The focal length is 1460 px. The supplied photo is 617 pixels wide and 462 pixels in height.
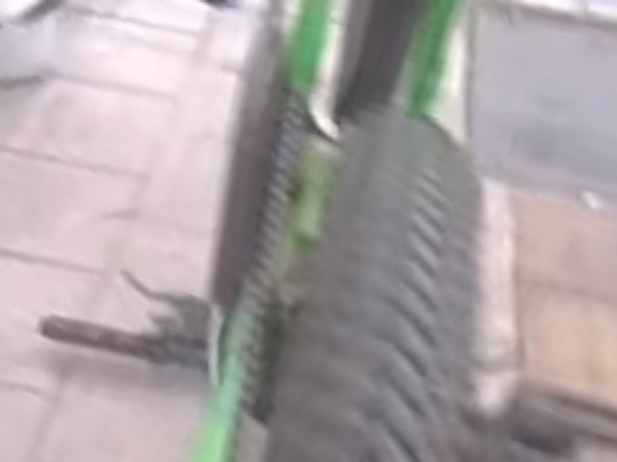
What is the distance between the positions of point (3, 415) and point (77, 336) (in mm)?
129

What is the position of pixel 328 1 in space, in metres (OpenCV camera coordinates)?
(0.018, -0.218, 1.387)

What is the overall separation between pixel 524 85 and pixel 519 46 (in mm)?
126

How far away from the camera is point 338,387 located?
0.356m

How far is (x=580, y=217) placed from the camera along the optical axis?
2.065 m

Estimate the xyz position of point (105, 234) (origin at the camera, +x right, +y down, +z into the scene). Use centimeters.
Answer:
(-25.1, 0.5, 178.1)

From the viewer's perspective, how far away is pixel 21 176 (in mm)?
1866

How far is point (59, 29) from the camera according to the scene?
2137 mm

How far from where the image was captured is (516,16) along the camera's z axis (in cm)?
255.1

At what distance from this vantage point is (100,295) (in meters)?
1.685

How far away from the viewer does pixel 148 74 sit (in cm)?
226.1

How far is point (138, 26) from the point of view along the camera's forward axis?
226.1 centimetres

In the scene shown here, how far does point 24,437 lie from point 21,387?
2.87 inches

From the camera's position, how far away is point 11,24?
2.069 m

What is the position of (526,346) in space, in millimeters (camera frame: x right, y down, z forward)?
(248, 132, 1722)
